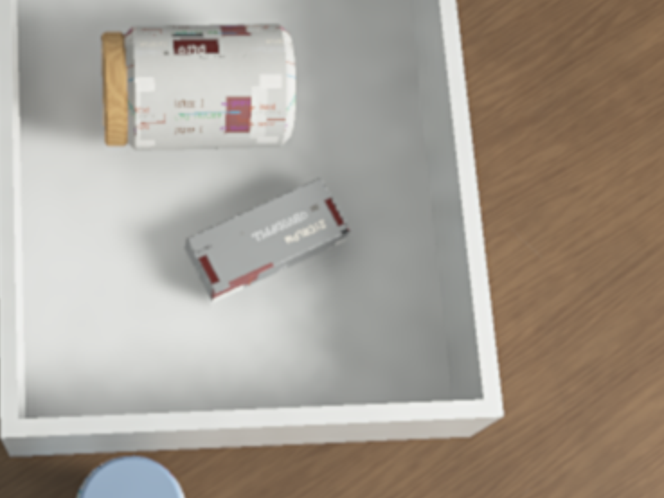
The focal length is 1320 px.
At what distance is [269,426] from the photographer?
780mm

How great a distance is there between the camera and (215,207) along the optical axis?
889mm

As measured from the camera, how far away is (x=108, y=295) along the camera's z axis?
85.9 centimetres

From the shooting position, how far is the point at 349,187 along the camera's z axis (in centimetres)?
90.9

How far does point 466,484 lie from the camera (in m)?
0.863

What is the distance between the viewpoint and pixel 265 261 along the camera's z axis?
2.817 ft

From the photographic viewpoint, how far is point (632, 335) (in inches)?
35.95

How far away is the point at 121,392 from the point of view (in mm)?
841

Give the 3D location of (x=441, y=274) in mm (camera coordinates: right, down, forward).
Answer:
(73, 17, 893)

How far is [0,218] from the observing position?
2.587ft
